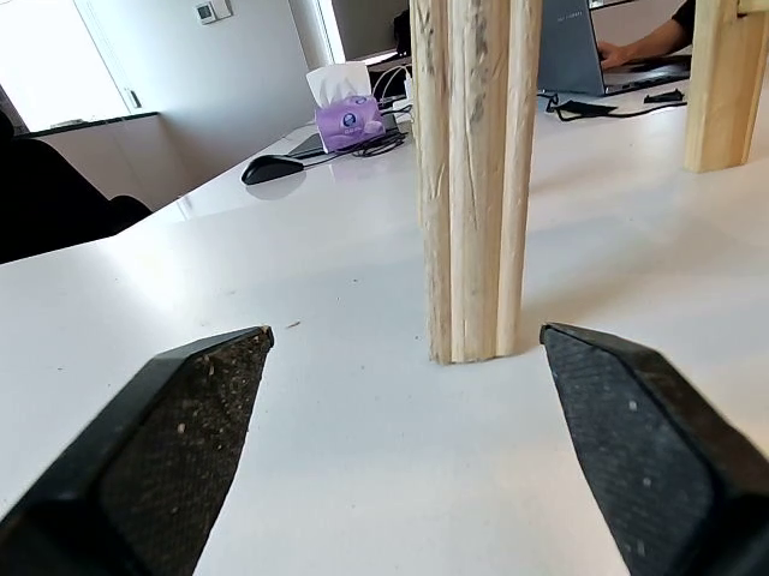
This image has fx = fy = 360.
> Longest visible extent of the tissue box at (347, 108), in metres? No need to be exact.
0.12
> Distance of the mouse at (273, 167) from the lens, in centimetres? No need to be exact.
65
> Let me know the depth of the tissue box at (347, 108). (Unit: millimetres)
661
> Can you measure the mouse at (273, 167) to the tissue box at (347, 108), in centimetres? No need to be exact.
17
